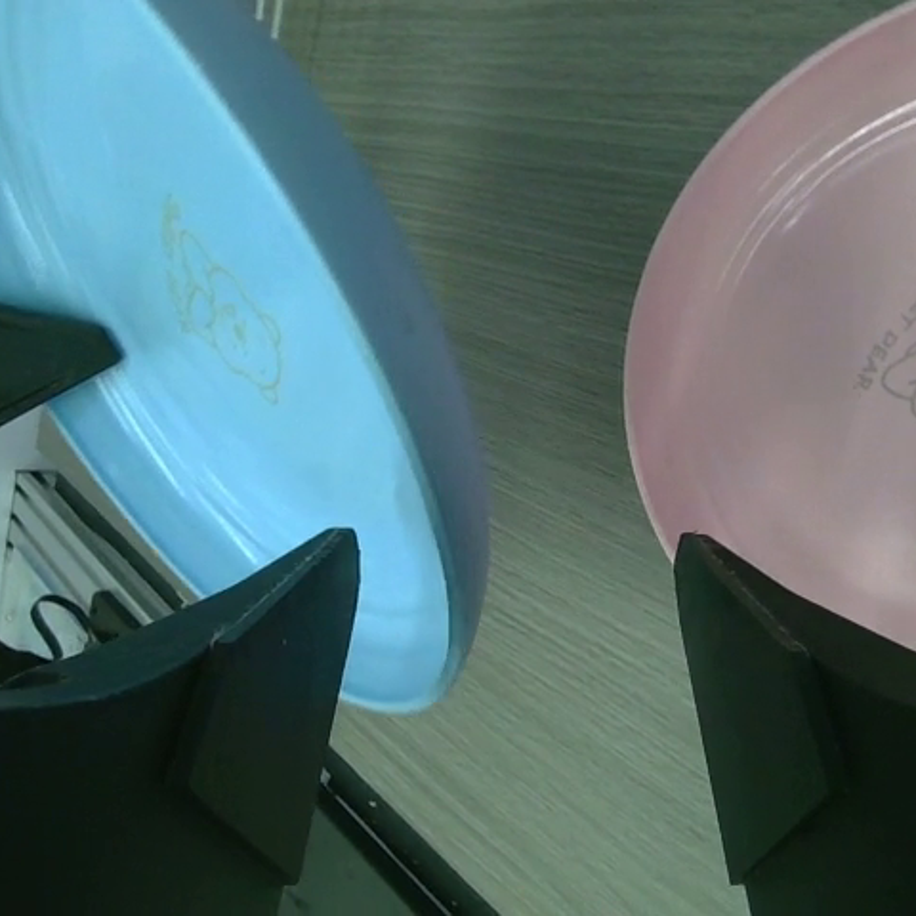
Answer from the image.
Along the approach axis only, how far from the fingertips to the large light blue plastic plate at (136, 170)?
0.077 m

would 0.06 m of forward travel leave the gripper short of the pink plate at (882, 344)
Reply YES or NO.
YES

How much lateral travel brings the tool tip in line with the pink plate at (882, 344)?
0.110 m right

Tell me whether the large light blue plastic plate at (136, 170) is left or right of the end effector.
left

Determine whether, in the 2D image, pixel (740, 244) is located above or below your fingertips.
above

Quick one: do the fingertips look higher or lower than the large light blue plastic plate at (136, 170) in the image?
lower

